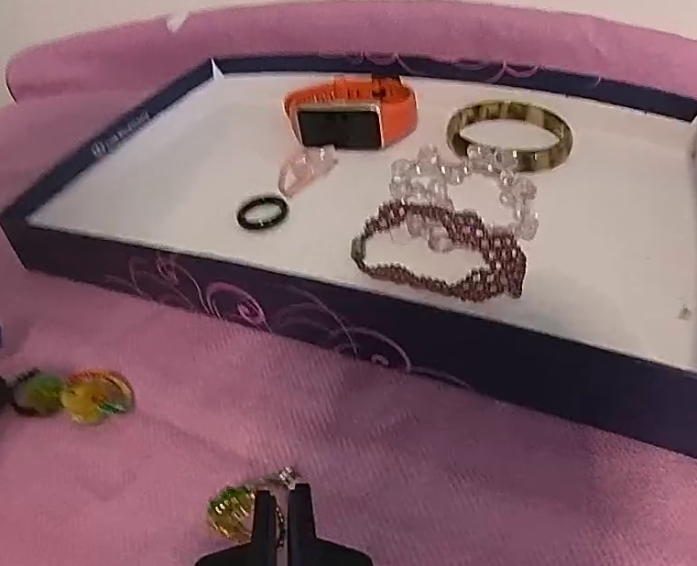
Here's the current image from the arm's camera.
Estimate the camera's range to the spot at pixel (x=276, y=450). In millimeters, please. ~152 millimeters
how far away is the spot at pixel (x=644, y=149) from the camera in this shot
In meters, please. ~0.250 meters
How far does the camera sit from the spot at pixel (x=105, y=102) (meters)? ~0.427 meters
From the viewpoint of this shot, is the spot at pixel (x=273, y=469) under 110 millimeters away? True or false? false
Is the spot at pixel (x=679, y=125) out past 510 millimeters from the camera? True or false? false
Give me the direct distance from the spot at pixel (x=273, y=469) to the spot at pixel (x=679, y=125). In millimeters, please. ~250 millimeters
